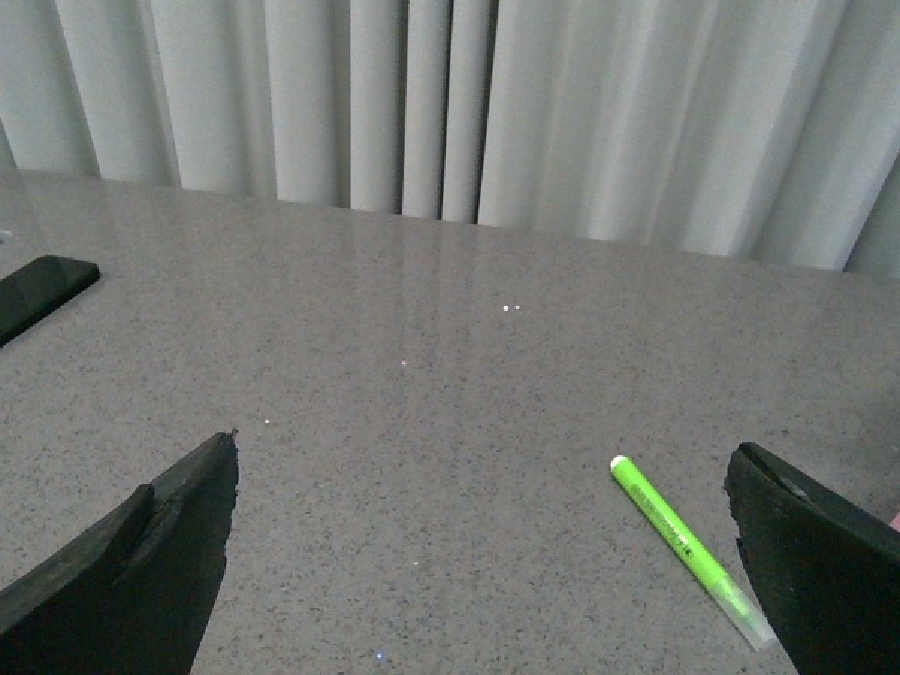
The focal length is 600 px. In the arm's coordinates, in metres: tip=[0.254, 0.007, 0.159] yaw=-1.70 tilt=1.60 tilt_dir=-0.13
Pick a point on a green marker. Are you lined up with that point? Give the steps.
Green marker: pixel (728, 596)
Where the gripper would land if it went straight down: below the picture
Gap right in the picture ≈ 0.165 m
Gap up in the picture ≈ 0.134 m
Picture right, in the arm's axes = (cos(yaw), sin(yaw)) = (cos(-1.70), sin(-1.70)) = (-0.129, -0.992)
Picture up, in the arm's axes = (-sin(yaw), cos(yaw)) = (0.992, -0.129)
Move = gap right × picture right + gap up × picture up = 0.165 × (-0.129, -0.992) + 0.134 × (0.992, -0.129) = (0.112, -0.181) m
Goal = tip + move = (0.254, 0.007) + (0.112, -0.181) = (0.366, -0.174) m
Distance to move = √(0.112² + (-0.181)²) = 0.213 m
Lined up (within 0.02 m)? 0.213 ≥ 0.02, so no
